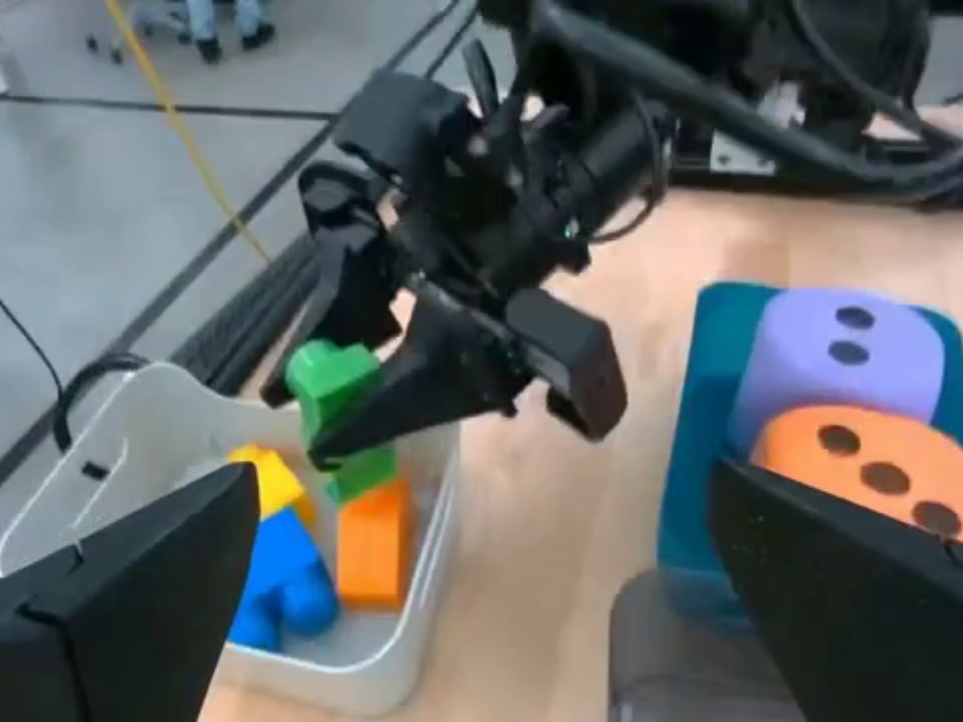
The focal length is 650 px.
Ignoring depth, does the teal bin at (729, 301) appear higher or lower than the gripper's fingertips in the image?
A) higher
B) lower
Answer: A)
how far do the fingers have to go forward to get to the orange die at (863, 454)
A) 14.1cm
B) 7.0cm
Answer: A)
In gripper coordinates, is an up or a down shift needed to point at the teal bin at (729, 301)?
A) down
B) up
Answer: A)
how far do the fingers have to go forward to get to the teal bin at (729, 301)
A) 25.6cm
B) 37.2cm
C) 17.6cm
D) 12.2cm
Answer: A)
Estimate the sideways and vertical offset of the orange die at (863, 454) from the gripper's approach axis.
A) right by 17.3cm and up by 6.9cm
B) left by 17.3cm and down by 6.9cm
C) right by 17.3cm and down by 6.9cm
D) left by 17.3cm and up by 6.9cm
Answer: C)
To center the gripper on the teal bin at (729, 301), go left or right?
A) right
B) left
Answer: A)
